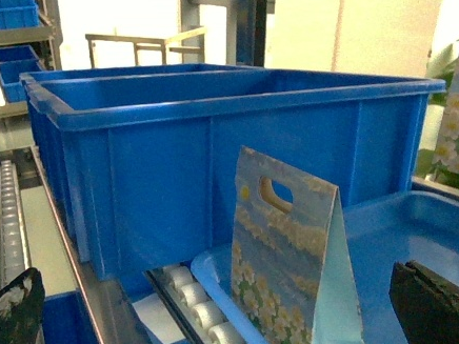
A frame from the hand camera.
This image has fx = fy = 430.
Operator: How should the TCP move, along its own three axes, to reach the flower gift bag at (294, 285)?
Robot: 7 centimetres right, 15 centimetres down and 15 centimetres forward
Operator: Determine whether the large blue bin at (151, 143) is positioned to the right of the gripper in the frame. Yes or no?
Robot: no
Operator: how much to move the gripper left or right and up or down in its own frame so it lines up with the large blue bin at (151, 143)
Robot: 4 centimetres left and 10 centimetres down
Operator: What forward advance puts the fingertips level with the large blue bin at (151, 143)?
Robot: about 29 centimetres
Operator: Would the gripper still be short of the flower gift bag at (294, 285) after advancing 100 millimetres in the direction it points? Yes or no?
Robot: yes
